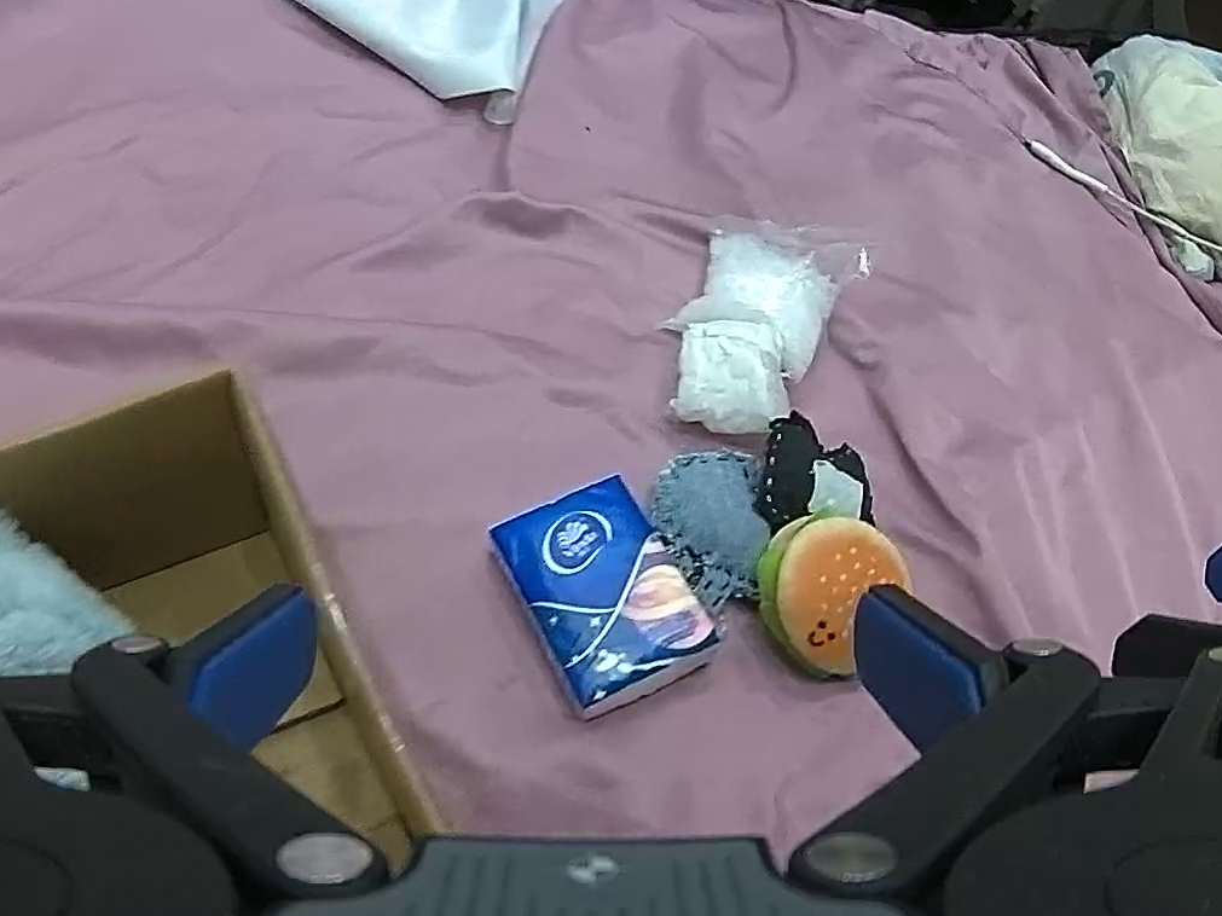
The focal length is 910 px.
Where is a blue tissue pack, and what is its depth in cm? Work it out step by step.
Position in the image: (621, 622)
Edges: (536, 626), (670, 560)
Size in the image = √((670 - 536)² + (626 - 560)²) = 149 px
Actual size ≈ 5.2 cm
Distance = focal length × actual size / size in the image = 910 × 5.2 / 149 = 31.8 cm
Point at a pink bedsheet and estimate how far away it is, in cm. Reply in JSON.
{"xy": [145, 175], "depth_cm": 41.9}
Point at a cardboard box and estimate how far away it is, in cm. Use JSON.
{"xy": [164, 498], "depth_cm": 26.8}
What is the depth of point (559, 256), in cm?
42.8
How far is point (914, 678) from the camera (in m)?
0.118
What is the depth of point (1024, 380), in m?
0.435
